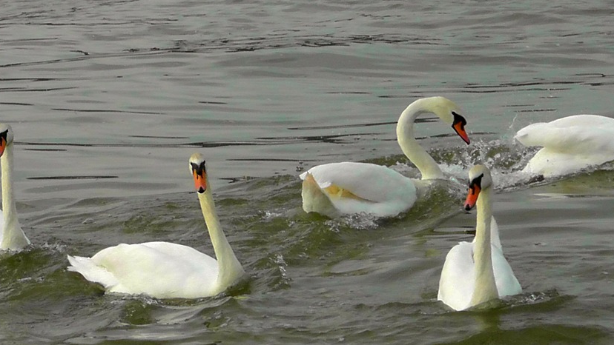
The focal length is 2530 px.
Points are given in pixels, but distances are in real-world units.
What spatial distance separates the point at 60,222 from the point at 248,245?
7.39ft

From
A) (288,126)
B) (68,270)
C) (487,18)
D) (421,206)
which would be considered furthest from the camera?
(487,18)

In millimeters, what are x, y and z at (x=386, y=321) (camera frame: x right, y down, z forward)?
(446, 835, 14161)

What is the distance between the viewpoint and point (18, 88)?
29396 mm

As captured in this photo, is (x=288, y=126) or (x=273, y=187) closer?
(x=273, y=187)

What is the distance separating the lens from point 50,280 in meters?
16.6

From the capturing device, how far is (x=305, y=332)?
45.8 ft

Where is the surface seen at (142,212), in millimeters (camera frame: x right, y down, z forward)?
(-1269, 306, 19561)

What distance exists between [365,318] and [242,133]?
413 inches

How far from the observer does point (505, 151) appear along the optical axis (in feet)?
72.9

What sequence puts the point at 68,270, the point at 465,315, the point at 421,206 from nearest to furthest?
the point at 465,315 < the point at 68,270 < the point at 421,206

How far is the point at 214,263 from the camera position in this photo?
16081mm

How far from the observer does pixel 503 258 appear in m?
15.1

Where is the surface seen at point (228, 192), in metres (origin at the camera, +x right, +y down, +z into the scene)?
(-0.64, 0.16, 20.48)

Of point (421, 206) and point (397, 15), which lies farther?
point (397, 15)

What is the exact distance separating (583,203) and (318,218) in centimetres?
212

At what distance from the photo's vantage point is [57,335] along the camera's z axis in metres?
14.5

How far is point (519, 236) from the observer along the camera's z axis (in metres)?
17.7

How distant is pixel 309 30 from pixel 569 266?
17.8 m

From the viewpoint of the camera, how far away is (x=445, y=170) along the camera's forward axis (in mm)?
21754

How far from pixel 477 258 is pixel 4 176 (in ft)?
15.0

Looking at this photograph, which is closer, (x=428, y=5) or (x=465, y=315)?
(x=465, y=315)

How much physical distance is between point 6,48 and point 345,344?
20.3 meters
